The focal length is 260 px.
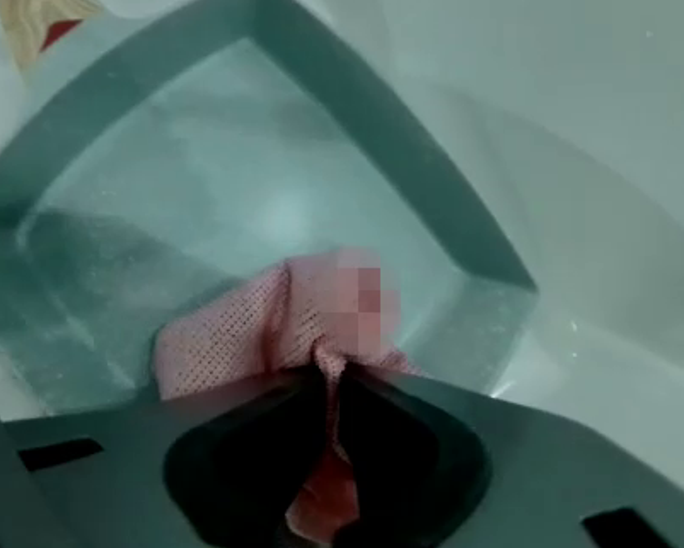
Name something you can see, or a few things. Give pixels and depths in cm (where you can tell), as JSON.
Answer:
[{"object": "pink mesh scrubber", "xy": [263, 337]}, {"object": "pan", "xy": [222, 166], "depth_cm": 9.8}]

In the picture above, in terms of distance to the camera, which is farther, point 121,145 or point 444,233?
point 444,233

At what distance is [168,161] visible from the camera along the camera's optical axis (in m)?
0.090

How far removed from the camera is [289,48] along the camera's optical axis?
0.091 m

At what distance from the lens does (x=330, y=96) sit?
102mm

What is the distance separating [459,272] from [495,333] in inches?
1.50

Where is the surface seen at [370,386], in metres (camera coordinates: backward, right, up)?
(-0.091, 0.010, -0.041)

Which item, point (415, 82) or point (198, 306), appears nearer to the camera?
point (198, 306)

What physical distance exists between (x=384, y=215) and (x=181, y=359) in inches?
4.49

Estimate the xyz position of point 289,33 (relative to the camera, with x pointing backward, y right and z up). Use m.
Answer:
(-0.083, -0.024, 0.106)

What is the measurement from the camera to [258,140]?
0.101 meters

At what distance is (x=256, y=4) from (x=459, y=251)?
0.158 metres

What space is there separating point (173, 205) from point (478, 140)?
0.151 m

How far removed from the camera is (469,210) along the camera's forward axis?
0.109m

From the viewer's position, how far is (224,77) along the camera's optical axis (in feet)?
0.303

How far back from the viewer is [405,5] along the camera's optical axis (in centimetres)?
9.8

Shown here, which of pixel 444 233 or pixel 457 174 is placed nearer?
pixel 457 174

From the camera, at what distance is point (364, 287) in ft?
0.374
